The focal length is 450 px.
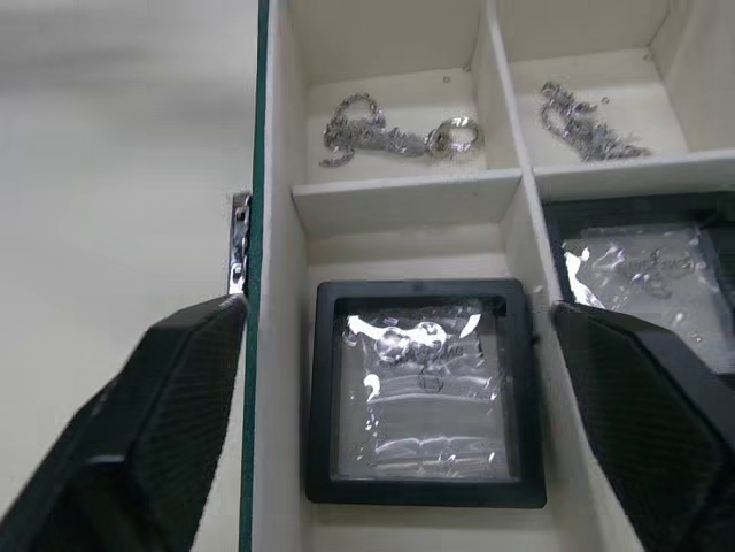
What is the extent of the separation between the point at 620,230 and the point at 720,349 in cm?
5.0

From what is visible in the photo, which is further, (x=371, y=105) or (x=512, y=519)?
(x=371, y=105)

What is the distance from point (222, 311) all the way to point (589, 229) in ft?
0.445

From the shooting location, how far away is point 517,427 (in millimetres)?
137

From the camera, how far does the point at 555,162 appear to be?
181 millimetres

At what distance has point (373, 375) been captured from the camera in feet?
0.500

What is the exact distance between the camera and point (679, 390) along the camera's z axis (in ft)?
0.205

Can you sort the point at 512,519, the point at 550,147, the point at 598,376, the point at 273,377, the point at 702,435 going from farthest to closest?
the point at 550,147 > the point at 512,519 > the point at 273,377 > the point at 598,376 > the point at 702,435

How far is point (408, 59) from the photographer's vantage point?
0.194m

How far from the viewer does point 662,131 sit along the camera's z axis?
0.178 metres

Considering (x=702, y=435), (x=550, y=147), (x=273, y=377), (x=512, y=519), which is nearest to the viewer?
(x=702, y=435)

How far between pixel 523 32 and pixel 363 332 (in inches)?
5.56

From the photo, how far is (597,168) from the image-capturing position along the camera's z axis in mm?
146

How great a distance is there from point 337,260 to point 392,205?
32 millimetres

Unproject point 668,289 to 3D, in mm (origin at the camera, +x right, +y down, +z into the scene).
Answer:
(106, 4, 156)

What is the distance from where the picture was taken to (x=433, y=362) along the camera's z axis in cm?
15.2

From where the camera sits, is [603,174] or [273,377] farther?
[603,174]

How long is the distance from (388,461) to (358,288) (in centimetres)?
5.7

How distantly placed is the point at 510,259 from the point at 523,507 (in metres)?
0.081

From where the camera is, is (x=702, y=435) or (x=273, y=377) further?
(x=273, y=377)

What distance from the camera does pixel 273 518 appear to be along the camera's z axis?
4.16 inches

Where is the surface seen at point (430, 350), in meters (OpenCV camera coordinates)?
(0.022, 0.025, 0.153)

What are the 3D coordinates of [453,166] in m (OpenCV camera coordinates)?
(0.036, -0.046, 0.185)
